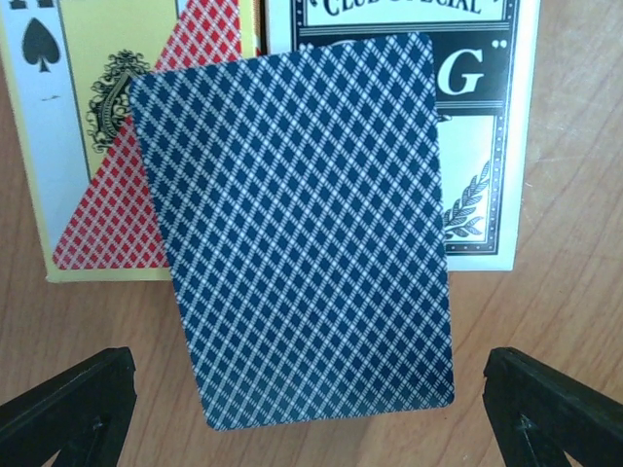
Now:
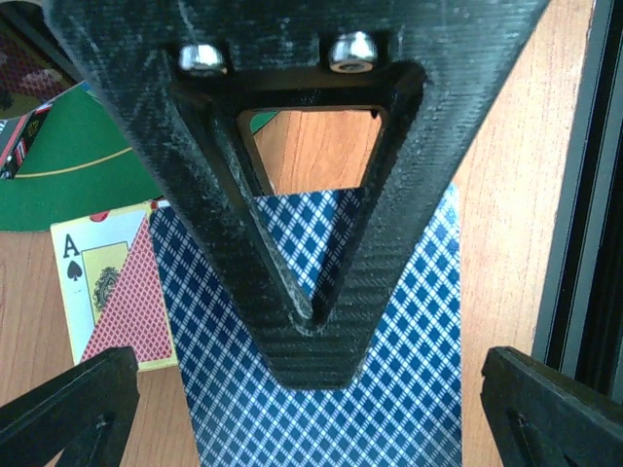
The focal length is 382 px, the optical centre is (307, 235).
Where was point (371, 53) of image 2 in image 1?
out of view
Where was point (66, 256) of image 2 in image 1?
[19, 5]
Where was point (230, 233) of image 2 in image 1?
moved
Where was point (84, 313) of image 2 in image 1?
[65, 149]
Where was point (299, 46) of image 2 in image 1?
out of view
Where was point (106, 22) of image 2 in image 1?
moved
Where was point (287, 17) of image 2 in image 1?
out of view
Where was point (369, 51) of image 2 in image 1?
out of view
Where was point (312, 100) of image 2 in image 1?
moved
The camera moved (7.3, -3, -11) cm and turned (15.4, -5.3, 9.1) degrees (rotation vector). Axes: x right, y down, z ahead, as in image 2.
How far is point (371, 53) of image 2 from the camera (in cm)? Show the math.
In image 1: out of view, so can't triangulate
Depth ≈ 5.0 cm
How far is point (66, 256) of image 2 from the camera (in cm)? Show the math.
In image 1: (19, 5)
Lens distortion: small
Without the rotation = (19, 5) rotated by (-15.4, 5.3, -9.1) degrees = (74, 174)
Parallax in y = 174 − 256 = -82 px
Pixels from centre = 174 − 235 = -61 px
Depth = (focal length × move down − pixels from centre × move ahead) / parallax = (382 × (-3) − (-61) × (-11)) / (-82) = (-1146 − 671) / (-82) = -1817 / (-82) = 22.2 cm
